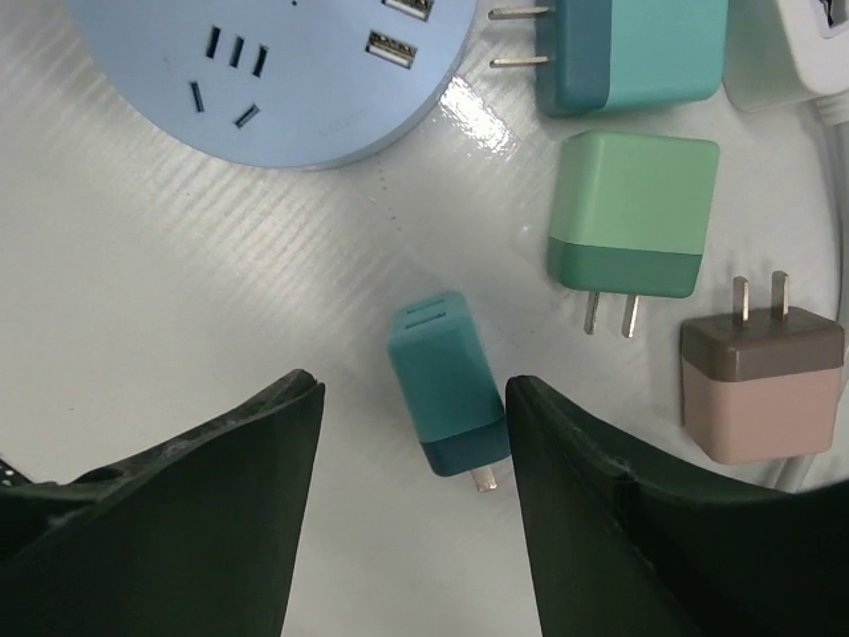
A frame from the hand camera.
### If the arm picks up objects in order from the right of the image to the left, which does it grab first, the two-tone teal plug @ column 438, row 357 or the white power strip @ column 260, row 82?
the two-tone teal plug

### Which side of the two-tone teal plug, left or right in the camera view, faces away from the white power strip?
right

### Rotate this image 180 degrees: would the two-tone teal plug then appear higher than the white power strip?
yes

